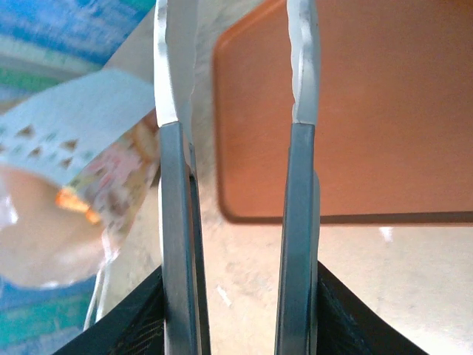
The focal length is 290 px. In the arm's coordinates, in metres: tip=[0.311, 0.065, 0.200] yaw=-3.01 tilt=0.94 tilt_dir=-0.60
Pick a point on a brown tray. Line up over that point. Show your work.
Brown tray: at (395, 133)
Spot straight below the gripper: (241, 274)
Error right in the picture ≈ -0.014 m, after correcting for the viewing angle (in raw pixels, the point is right of the landing spot)
Error up in the picture ≈ 0.080 m
Picture right, in the arm's axes = (cos(yaw), sin(yaw)) = (cos(-3.01), sin(-3.01)) = (-0.991, -0.131)
Picture up, in the arm's axes = (-sin(yaw), cos(yaw)) = (0.131, -0.991)
Move = error right × picture right + error up × picture up = -0.014 × (-0.991, -0.131) + 0.080 × (0.131, -0.991) = (0.024, -0.077) m
Goal = tip + move = (0.311, 0.065) + (0.024, -0.077) = (0.335, -0.012) m
Distance to move = √(0.024² + (-0.077)²) = 0.081 m
Already lined up (within 0.02 m)? 0.081 ≥ 0.02, so no
